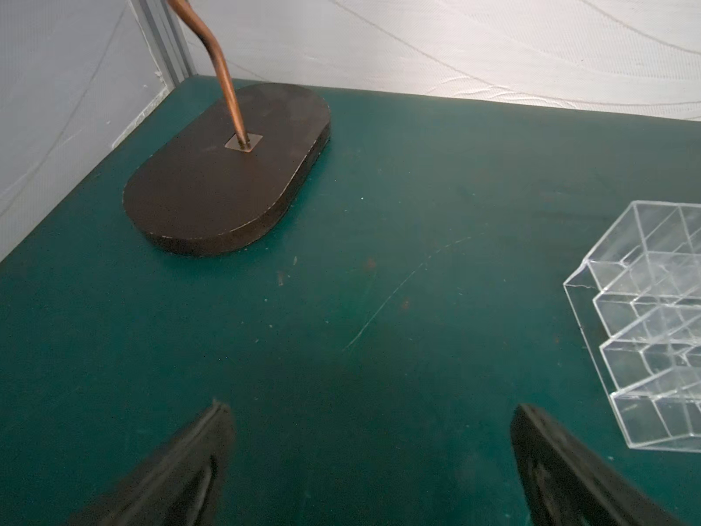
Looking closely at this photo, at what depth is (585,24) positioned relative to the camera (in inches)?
11.37

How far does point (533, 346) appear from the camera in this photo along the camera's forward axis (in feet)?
0.559

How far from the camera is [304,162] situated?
244 mm

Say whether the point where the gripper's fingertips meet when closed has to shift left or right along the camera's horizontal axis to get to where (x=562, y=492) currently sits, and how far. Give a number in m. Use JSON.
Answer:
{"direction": "right", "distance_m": 0.047}

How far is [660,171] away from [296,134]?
357 mm

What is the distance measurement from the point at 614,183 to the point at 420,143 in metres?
0.185

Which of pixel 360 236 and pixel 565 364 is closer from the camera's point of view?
pixel 565 364

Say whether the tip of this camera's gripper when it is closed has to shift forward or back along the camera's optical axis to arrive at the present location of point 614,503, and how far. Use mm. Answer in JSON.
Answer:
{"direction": "back", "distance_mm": 40}

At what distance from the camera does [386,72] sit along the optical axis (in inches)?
13.23

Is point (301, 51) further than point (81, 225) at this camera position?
Yes

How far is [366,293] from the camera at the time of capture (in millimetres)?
192

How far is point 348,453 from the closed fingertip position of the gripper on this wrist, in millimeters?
61

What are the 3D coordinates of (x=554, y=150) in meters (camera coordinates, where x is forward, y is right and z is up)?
(0.286, 0.212, 0.110)

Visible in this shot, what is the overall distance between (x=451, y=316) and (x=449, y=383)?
39mm

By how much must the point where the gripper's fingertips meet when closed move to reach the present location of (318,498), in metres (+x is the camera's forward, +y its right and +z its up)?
(0.039, -0.021, -0.050)

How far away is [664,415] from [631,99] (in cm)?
37.4

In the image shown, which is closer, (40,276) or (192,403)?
(192,403)

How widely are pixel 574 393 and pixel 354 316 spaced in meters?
0.130

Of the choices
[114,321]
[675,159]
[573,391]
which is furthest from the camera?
[675,159]

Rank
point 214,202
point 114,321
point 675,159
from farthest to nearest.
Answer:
point 675,159 → point 214,202 → point 114,321

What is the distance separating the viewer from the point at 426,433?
0.148 m

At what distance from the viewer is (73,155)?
289 mm

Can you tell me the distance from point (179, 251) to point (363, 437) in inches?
6.23

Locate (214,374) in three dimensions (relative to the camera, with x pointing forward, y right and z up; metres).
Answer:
(0.166, -0.073, -0.056)

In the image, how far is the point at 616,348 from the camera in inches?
6.56

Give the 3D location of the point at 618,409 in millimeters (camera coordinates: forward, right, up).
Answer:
(149, 144, -74)

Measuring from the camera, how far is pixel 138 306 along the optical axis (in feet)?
0.619
